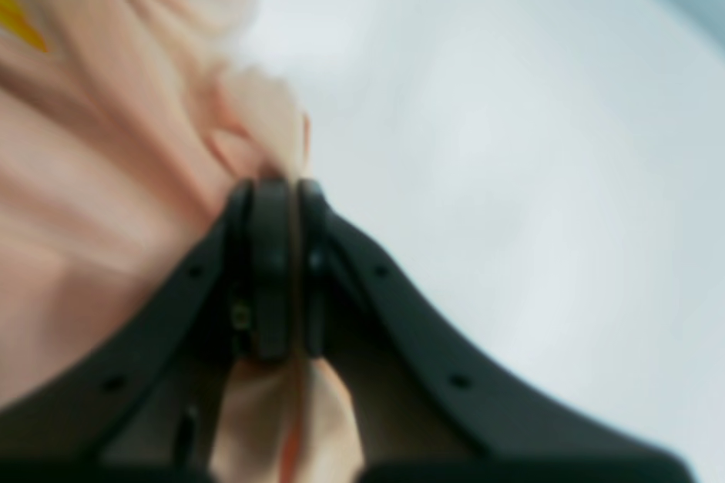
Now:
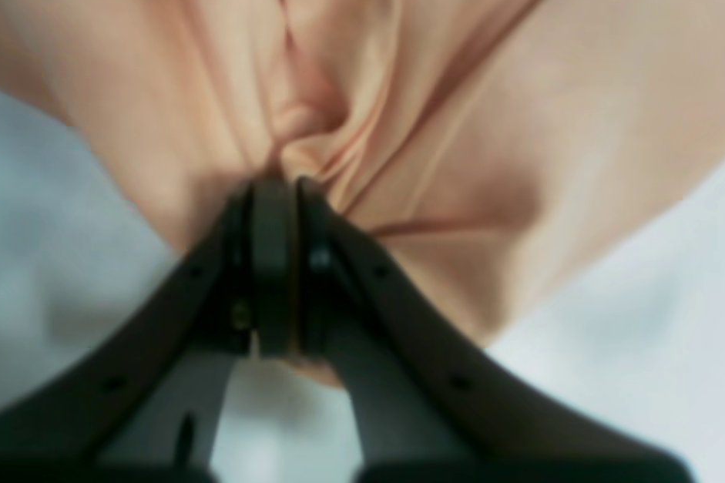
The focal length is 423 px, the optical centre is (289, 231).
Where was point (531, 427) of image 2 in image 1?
on the gripper
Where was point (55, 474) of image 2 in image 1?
on the gripper
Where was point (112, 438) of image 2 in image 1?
on the gripper
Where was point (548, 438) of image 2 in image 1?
on the gripper
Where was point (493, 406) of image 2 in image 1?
on the gripper
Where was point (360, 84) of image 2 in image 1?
out of view
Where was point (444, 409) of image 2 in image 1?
on the gripper
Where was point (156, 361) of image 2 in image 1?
on the gripper
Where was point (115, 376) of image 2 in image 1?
on the gripper
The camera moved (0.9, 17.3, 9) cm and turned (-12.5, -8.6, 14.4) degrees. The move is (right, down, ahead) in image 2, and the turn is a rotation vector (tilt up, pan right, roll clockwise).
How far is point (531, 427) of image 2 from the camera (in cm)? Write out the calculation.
Match in image 1: it moves with the camera, so can't triangulate
Depth by eye: about 5.1 cm
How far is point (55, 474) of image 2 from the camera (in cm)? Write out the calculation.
Match in image 1: it moves with the camera, so can't triangulate
Depth by eye: about 3.8 cm
